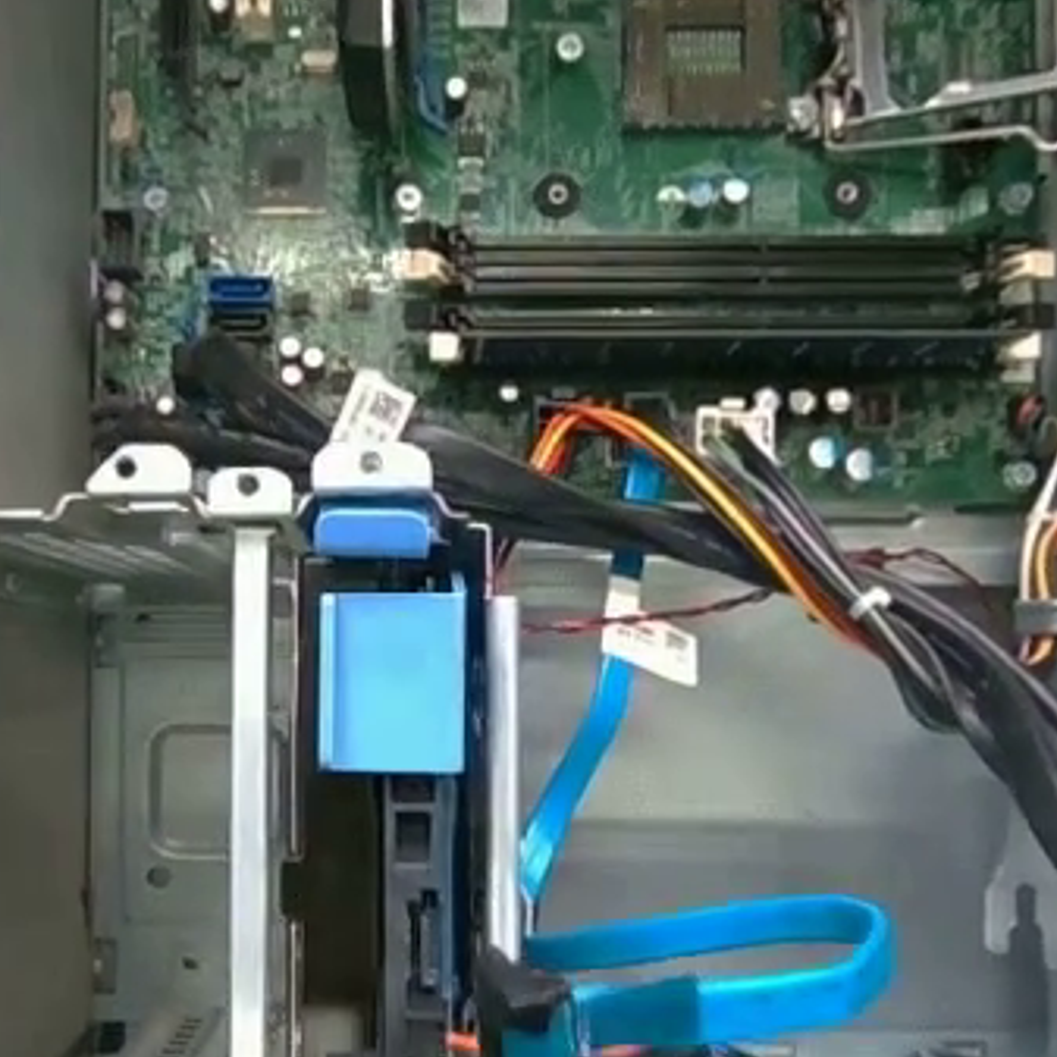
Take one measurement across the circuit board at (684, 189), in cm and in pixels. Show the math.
Real size ≈ 24.2 cm
Edge pixels: (105, 189), (1039, 189)
Size in pixels = 1039 - 105 = 934 px
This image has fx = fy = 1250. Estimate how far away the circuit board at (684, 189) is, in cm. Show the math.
Depth = focal length · real size / size in pixels = 1250 · 24.2 / 934 = 32.4 cm
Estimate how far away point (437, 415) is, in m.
0.32
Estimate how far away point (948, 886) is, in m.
0.33
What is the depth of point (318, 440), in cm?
26.0
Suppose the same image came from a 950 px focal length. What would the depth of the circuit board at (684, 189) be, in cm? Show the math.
Depth = focal length · real size / size in pixels = 950 · 24.2 / 934 = 24.6 cm
